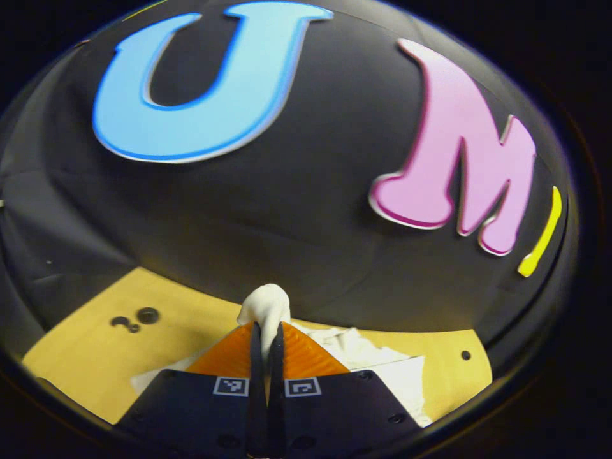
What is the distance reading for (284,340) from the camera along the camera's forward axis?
0.104m

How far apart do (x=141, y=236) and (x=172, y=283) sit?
0.179m

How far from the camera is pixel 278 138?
18.6 cm

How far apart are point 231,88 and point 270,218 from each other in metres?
0.176

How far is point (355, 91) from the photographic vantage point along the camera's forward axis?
0.503ft

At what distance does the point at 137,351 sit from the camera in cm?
20.0

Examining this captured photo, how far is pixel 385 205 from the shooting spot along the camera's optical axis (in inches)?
8.54

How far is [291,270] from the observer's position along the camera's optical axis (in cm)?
28.7

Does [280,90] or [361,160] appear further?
[361,160]

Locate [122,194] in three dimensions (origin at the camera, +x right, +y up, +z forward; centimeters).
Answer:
(-28.7, 6.8, 22.2)

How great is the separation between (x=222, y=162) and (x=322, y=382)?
0.230 m

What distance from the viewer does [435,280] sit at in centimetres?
28.8

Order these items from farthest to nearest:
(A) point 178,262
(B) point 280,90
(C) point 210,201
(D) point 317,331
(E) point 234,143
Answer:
(D) point 317,331
(A) point 178,262
(C) point 210,201
(E) point 234,143
(B) point 280,90

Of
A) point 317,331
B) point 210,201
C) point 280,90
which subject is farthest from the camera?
point 317,331

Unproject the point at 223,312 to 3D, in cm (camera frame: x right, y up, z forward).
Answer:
(-17.0, -20.2, 37.7)

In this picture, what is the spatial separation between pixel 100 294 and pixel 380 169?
1.924 feet

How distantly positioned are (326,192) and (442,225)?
166 mm

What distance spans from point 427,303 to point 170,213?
481 mm

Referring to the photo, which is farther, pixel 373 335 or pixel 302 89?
pixel 373 335

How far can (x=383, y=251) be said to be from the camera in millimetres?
258

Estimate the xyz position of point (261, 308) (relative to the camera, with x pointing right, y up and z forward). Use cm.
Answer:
(-3.1, -6.8, 13.9)

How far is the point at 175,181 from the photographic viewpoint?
21.1 centimetres

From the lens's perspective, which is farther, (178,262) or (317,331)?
(317,331)
